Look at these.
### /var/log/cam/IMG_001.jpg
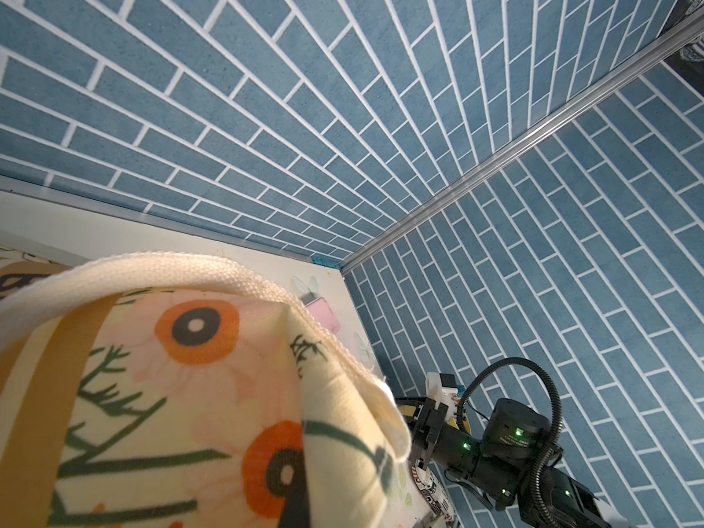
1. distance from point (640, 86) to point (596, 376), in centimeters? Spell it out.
fifty-nine centimetres
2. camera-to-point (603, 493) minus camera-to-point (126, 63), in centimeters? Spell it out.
thirty-eight centimetres
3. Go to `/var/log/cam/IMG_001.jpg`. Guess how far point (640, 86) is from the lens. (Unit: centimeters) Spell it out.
seventy-four centimetres
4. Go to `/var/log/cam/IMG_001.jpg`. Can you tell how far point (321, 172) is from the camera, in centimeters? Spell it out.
fifty-seven centimetres
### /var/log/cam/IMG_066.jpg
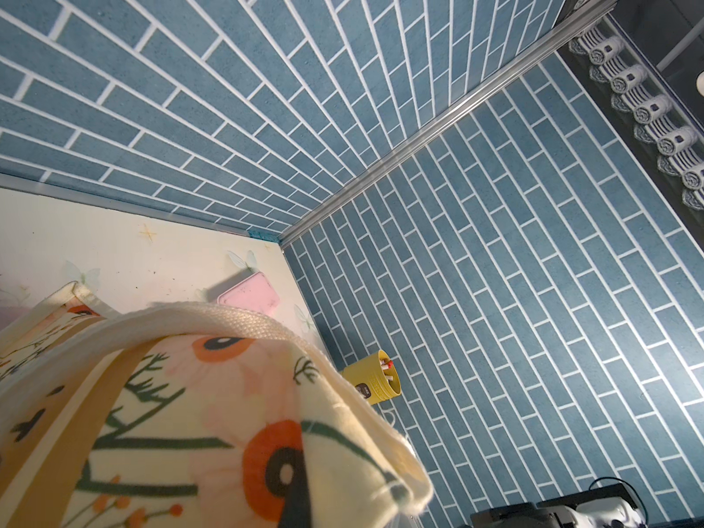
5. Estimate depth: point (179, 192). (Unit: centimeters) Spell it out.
fifty-four centimetres
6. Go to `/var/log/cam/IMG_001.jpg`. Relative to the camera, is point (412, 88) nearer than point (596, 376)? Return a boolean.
true
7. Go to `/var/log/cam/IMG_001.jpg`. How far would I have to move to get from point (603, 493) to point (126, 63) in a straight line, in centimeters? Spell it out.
one hundred eight centimetres
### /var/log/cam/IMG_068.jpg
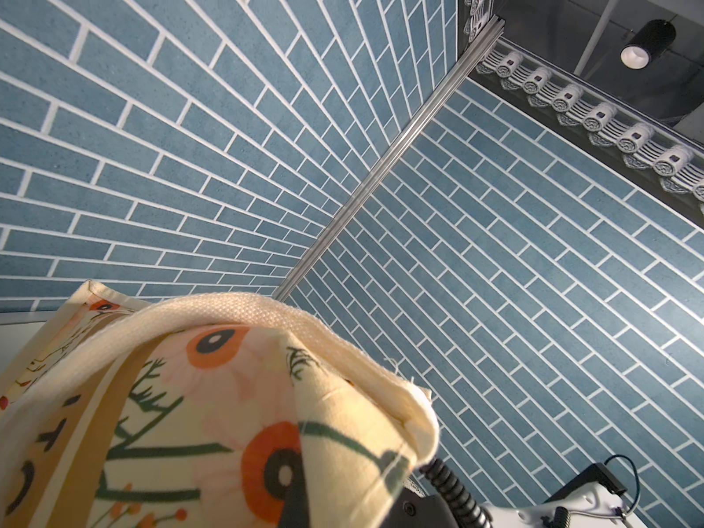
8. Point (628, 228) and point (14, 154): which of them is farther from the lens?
point (628, 228)
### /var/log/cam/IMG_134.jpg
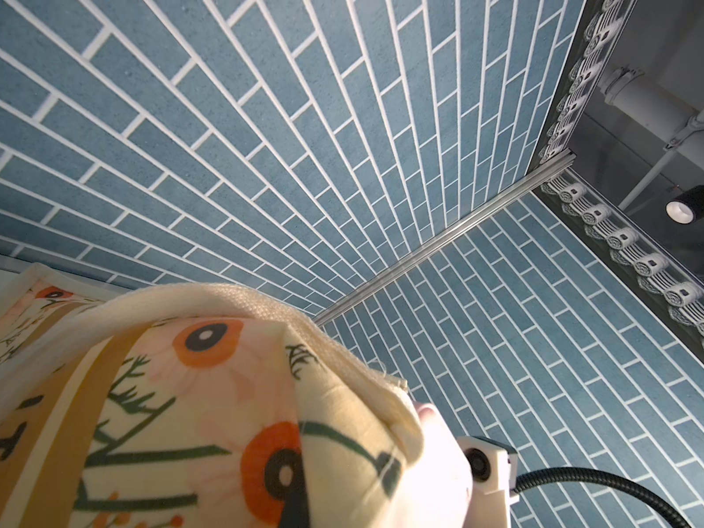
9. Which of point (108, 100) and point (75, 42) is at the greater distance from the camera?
point (108, 100)
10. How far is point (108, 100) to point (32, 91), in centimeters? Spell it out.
six centimetres
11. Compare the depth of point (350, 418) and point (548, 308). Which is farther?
point (548, 308)
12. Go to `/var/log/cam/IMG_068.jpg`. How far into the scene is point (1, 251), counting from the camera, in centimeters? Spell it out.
thirty-three centimetres
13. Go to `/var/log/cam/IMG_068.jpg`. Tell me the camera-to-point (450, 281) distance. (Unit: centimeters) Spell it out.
seventy-nine centimetres
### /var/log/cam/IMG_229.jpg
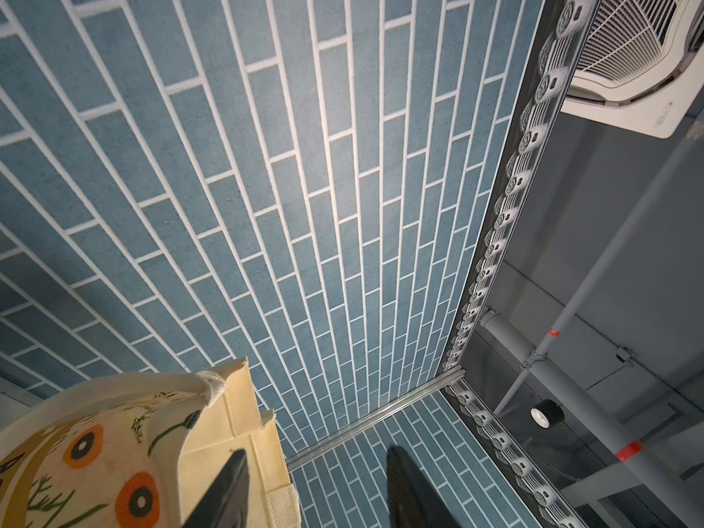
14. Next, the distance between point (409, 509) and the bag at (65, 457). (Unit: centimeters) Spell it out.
twenty-three centimetres
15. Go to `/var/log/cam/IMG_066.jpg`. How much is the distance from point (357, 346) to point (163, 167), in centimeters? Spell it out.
sixty-seven centimetres
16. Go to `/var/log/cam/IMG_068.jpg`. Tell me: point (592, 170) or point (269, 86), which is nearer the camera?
point (269, 86)
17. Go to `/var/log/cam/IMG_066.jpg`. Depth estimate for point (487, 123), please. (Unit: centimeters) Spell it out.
eighty-three centimetres
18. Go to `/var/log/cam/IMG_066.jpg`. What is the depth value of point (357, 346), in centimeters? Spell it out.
ninety-one centimetres
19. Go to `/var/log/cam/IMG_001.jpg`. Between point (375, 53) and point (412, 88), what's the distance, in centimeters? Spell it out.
eleven centimetres
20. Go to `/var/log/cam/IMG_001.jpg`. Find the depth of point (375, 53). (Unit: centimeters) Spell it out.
forty-two centimetres
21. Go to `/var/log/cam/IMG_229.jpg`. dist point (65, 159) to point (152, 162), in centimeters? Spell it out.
eight centimetres
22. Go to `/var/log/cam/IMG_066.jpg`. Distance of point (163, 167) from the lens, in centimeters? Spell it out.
forty-seven centimetres
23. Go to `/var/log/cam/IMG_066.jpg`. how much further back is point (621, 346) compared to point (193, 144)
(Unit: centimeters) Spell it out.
twenty-eight centimetres
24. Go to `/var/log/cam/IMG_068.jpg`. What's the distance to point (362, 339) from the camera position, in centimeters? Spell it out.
eighty-five centimetres
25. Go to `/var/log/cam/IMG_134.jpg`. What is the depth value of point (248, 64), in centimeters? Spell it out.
thirty-three centimetres
